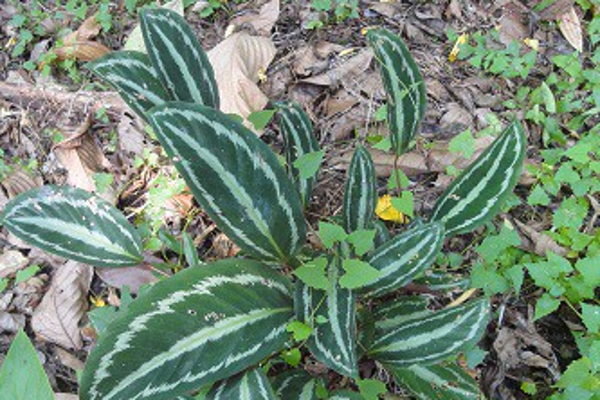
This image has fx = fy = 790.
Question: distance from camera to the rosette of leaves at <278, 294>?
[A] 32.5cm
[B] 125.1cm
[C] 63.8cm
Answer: [C]

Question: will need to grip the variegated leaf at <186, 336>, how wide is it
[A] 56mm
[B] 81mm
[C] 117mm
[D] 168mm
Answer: [B]

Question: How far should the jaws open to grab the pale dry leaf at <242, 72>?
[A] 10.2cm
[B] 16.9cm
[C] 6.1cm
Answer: [C]

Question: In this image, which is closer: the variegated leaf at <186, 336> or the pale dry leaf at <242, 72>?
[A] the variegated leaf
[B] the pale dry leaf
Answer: [A]

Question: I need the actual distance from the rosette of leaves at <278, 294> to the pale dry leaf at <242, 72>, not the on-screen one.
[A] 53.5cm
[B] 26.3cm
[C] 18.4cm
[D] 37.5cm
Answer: [D]

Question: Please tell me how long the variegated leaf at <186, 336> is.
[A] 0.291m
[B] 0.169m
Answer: [B]

